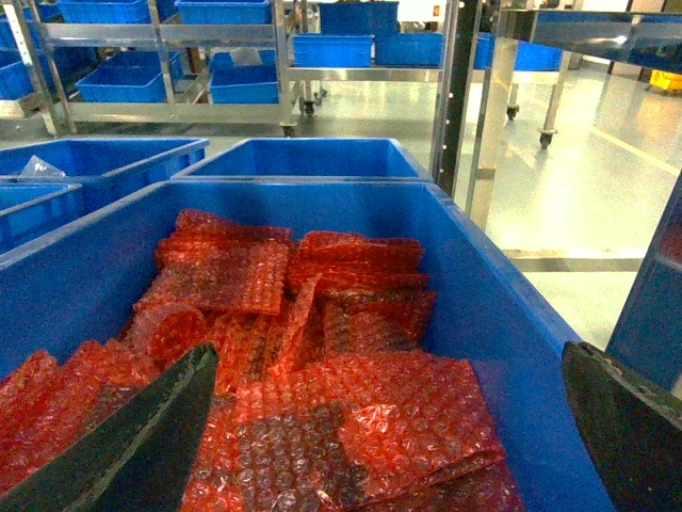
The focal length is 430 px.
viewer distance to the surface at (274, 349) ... 343 millimetres
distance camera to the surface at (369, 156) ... 995 millimetres
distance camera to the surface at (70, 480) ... 61 millimetres
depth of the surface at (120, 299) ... 415 millimetres
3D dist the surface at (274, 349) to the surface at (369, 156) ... 734 millimetres
